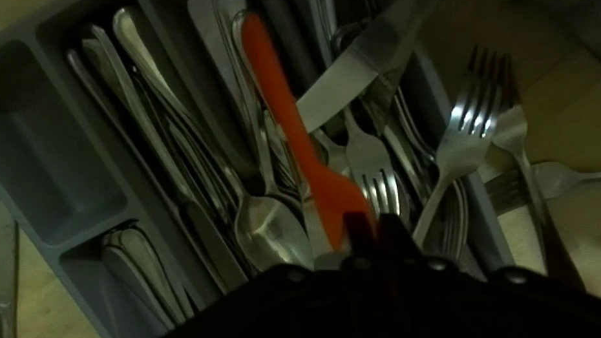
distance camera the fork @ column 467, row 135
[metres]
roughly 0.272 metres
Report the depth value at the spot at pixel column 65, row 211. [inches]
roughly 12.3 inches
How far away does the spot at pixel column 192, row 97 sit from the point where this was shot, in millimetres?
roughly 280 millimetres
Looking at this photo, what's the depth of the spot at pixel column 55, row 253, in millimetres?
roughly 284 millimetres
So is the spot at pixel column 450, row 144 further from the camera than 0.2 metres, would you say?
yep
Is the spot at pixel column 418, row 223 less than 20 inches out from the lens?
yep
